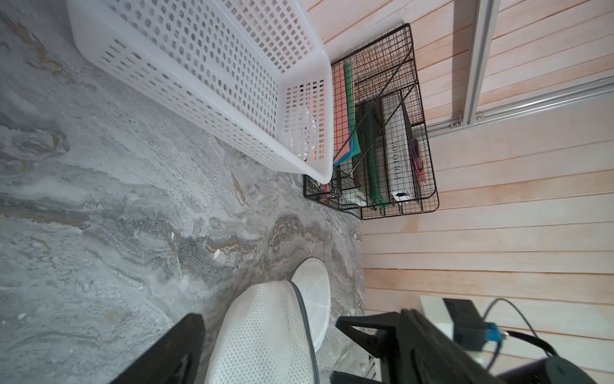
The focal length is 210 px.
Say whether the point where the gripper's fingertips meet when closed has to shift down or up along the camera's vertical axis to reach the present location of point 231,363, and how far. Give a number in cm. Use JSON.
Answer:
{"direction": "down", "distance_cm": 12.1}

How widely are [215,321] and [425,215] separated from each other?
2.384 feet

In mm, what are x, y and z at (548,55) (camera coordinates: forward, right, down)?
(514, 592, -317)

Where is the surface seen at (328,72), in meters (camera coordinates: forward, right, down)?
(0.411, 0.052, -0.222)

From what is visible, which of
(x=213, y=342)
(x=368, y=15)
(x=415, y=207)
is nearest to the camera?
(x=213, y=342)

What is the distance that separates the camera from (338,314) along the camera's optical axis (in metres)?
0.549

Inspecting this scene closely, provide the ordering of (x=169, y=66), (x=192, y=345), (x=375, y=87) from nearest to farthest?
(x=192, y=345), (x=169, y=66), (x=375, y=87)

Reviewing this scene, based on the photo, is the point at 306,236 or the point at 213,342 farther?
the point at 306,236

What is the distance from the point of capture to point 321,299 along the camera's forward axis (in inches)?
19.20

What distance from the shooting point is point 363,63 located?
50.4 cm

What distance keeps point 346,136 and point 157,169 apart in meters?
0.338

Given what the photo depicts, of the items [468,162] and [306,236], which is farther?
[468,162]

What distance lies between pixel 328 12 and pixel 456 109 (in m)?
0.525

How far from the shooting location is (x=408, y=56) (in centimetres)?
48.4

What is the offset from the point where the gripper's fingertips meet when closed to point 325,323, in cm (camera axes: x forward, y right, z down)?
(39.1, 5.4, 21.9)

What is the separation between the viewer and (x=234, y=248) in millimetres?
306

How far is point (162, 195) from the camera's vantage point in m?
0.234

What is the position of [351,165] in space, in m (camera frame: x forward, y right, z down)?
(0.626, 0.148, -0.084)

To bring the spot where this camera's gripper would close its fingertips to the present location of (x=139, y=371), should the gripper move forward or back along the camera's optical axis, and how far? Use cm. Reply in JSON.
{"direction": "back", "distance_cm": 3.3}

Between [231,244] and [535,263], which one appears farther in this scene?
[535,263]

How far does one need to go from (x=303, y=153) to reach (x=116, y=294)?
0.294 meters

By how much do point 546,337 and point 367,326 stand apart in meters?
0.657

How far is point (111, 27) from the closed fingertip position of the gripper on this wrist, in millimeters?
192

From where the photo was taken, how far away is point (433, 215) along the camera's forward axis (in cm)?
73.6

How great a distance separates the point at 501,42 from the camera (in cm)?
48.0

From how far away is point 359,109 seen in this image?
637 millimetres

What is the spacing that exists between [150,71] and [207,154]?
0.124 m
